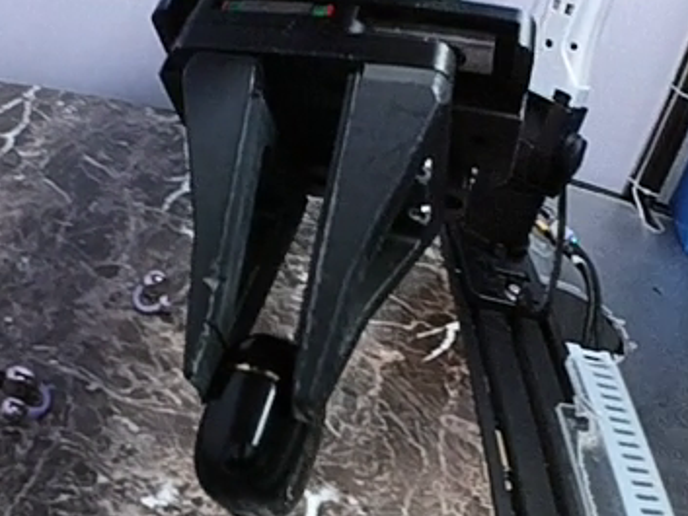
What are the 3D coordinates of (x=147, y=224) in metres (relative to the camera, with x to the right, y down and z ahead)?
(-0.141, -0.025, 0.466)

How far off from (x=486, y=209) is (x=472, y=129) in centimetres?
37.6

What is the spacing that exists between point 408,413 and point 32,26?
0.601 meters

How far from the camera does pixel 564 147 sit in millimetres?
476

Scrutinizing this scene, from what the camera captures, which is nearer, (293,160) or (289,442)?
(289,442)

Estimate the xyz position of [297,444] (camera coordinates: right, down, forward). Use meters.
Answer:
(-0.010, 0.043, 0.150)

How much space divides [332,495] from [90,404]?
0.131 m

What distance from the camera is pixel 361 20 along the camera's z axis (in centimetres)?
16.1

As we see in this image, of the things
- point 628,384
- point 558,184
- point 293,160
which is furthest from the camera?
point 558,184

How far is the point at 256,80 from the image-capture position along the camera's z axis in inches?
6.08

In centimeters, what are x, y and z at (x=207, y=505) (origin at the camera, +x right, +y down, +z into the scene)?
(-6.1, 11.4, 28.8)

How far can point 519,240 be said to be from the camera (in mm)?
540

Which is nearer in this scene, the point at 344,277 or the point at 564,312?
the point at 344,277

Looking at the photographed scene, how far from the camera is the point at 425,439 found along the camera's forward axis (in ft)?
1.193

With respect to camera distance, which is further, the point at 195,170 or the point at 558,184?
the point at 558,184

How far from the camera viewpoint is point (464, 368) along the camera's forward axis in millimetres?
425

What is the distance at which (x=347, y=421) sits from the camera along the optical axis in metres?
0.359

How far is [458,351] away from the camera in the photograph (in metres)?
0.440

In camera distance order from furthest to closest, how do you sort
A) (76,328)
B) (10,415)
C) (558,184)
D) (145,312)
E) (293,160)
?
(558,184), (145,312), (76,328), (10,415), (293,160)

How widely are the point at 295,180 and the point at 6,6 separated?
0.645 metres

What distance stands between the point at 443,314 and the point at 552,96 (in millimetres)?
177

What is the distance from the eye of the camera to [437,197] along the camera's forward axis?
17.9cm

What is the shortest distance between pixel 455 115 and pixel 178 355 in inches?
9.80
